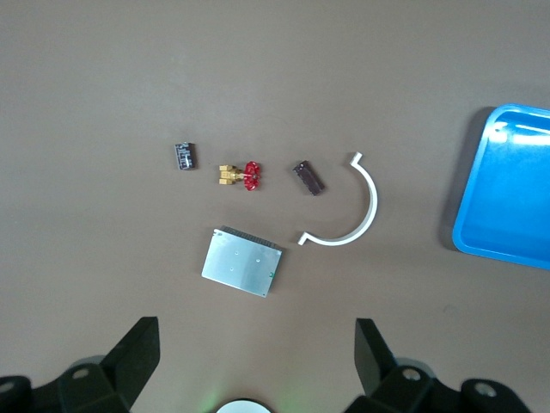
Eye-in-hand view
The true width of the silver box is 128 millimeters.
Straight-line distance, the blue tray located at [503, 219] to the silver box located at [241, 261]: 491 millimeters.
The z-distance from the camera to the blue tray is 612 millimeters.
